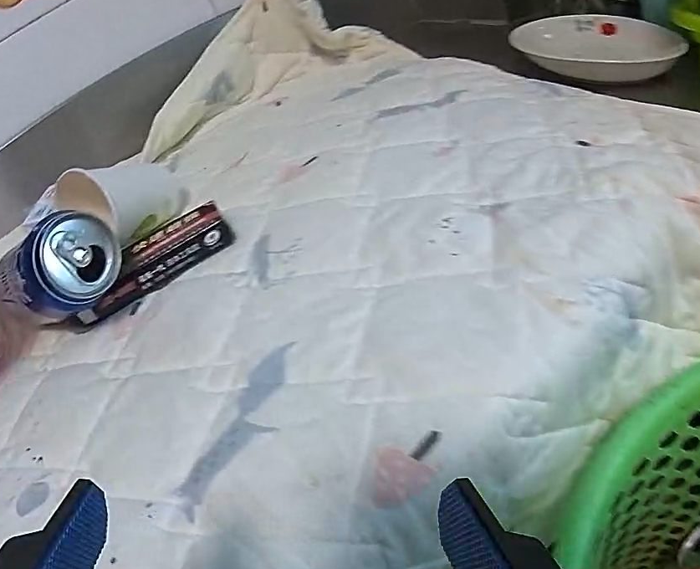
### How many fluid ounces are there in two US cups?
Two US cups hold 16 US fluid ounces.

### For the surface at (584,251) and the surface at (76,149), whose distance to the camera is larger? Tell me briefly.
Probably the surface at (76,149).

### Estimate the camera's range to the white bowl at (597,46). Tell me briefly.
Close to 463mm.

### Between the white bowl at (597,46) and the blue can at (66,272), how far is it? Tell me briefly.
Close to 537mm.

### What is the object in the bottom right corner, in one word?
Basket

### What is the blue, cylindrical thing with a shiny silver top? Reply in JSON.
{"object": "drink can"}

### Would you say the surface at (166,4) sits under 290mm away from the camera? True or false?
false

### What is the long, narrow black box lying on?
It is lying on a pale quilted cloth with a printed pattern.

